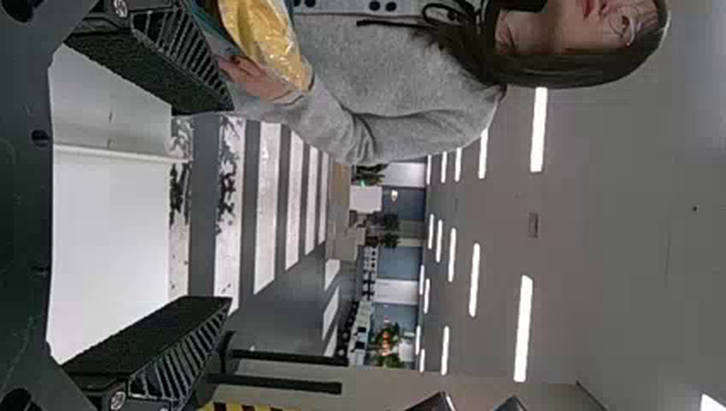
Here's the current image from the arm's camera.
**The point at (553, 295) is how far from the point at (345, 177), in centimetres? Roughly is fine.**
499 cm or so.

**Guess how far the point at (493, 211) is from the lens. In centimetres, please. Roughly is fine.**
About 560 cm from the camera.

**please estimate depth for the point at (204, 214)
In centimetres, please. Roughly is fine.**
It's roughly 228 cm from the lens.

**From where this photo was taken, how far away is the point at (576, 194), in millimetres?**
It's 3147 mm away.

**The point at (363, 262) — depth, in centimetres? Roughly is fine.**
The point at (363, 262) sits about 1476 cm away.

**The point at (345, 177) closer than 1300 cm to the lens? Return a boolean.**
true

